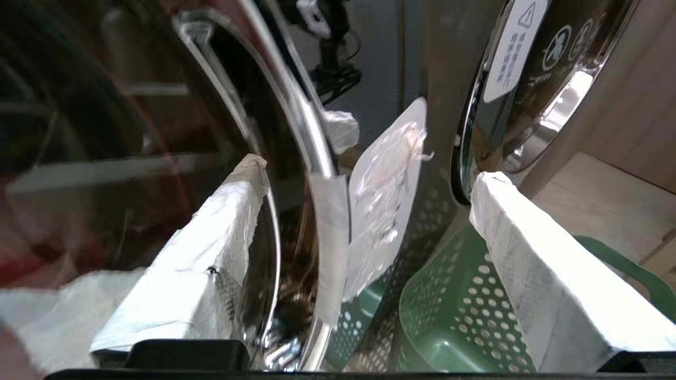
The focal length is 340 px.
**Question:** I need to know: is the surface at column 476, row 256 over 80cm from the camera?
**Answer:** No.

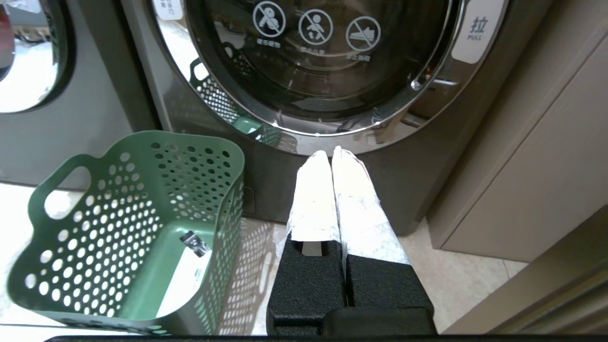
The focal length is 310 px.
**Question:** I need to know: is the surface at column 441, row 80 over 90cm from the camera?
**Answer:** No.

